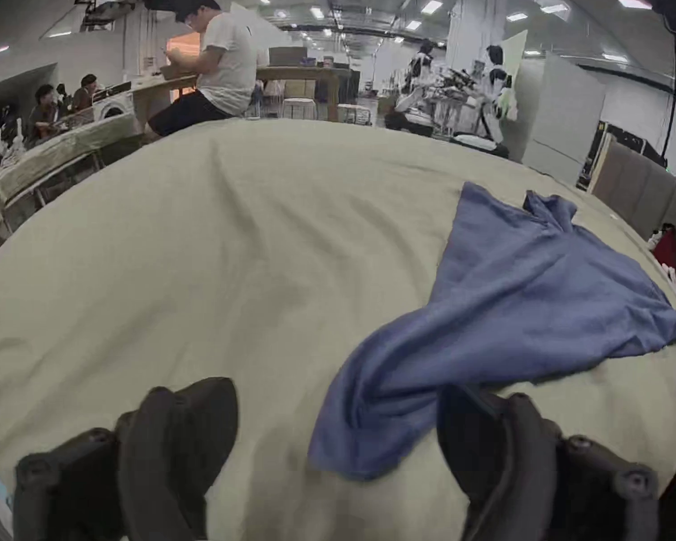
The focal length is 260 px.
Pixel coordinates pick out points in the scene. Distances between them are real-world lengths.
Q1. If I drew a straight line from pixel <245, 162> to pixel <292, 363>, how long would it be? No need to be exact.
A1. 40 cm

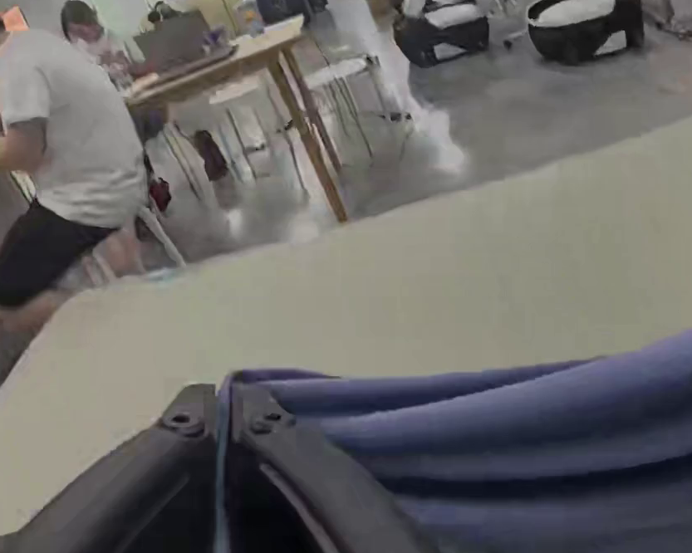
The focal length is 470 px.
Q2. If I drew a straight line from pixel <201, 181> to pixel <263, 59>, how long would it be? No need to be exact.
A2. 150 cm

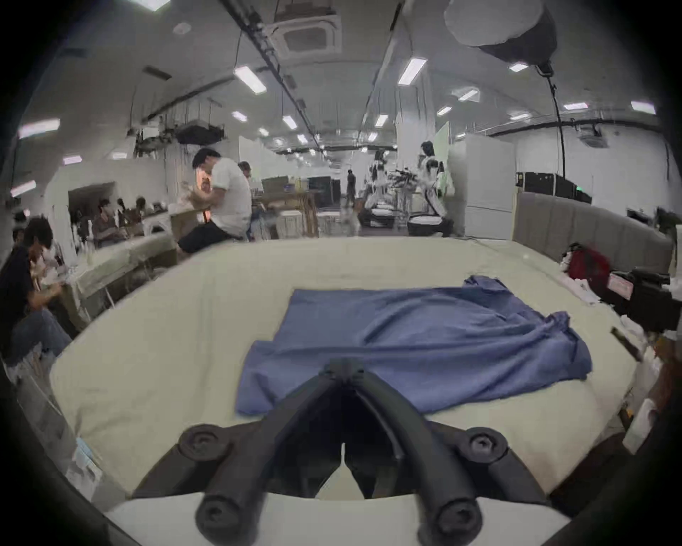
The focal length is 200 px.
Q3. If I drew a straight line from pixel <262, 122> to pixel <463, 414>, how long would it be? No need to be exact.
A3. 863 cm

